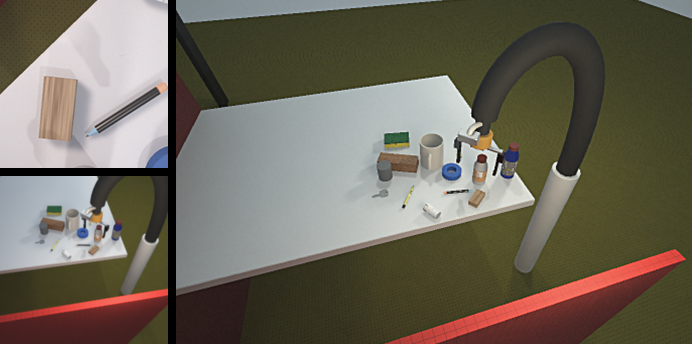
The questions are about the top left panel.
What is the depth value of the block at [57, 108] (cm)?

23.0 cm

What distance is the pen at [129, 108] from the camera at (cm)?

23.6 cm

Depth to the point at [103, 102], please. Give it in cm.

24.5 cm

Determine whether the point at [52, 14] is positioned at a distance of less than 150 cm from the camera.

yes

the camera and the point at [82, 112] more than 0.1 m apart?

yes

